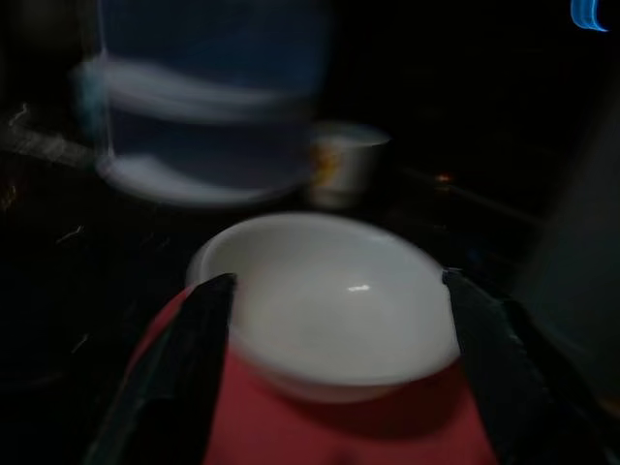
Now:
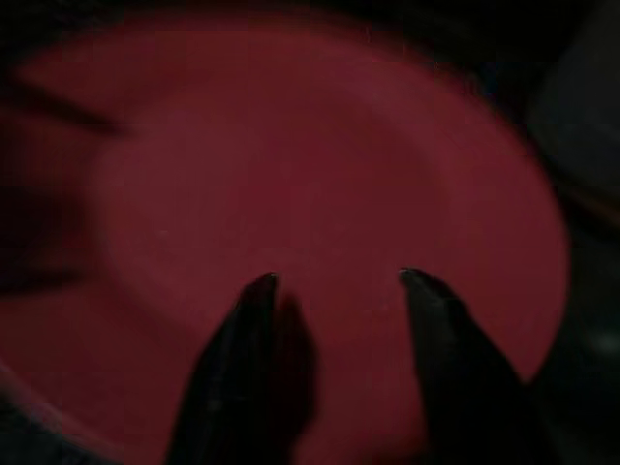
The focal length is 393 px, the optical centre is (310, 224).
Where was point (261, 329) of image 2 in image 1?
on the gripper
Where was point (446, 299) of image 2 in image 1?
on the gripper
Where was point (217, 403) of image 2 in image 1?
on the gripper
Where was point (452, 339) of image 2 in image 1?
on the gripper
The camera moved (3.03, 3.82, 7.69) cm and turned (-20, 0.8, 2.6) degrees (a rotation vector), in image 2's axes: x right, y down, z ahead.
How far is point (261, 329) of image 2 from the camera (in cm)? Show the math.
Same point in image 1: it moves with the camera, so can't triangulate
Depth: about 8.6 cm
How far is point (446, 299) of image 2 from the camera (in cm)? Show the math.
Same point in image 1: it moves with the camera, so can't triangulate
Depth: about 9.1 cm
